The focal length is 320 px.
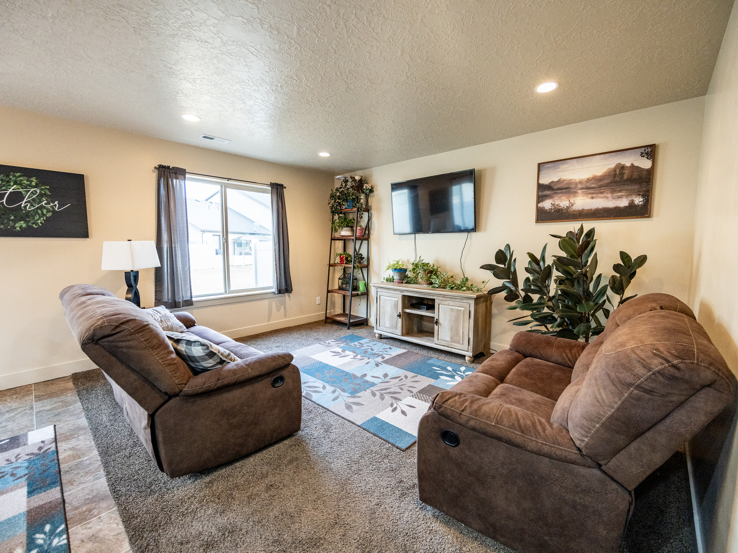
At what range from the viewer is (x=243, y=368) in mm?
1853

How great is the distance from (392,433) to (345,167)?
395 cm

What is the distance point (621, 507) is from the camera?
104cm

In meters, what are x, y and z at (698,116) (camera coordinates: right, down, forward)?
(2.60, -1.26, 2.43)

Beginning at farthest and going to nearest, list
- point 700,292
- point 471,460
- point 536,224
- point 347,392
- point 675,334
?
1. point 536,224
2. point 347,392
3. point 700,292
4. point 471,460
5. point 675,334

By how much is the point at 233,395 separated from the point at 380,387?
1382mm

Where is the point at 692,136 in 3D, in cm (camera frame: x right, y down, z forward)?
(259, -112, 246)

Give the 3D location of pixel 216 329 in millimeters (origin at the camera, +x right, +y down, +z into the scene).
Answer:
(-2006, 708, 4299)

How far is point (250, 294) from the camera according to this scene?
15.1ft

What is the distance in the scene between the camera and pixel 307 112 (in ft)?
9.40

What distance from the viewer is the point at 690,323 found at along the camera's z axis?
1189 mm

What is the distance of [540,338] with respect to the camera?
2.34m

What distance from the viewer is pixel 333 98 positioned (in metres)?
2.59

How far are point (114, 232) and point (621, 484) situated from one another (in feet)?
14.5

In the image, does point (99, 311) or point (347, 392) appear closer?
point (99, 311)

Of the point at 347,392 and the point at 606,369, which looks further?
the point at 347,392

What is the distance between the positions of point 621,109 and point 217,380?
3721mm

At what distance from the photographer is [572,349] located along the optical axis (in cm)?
217

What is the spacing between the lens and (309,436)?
7.10ft

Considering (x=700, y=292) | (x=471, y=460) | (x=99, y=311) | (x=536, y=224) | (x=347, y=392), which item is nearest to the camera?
(x=471, y=460)

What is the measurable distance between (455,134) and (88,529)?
12.9ft

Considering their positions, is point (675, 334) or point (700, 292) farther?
point (700, 292)

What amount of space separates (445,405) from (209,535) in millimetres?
1197
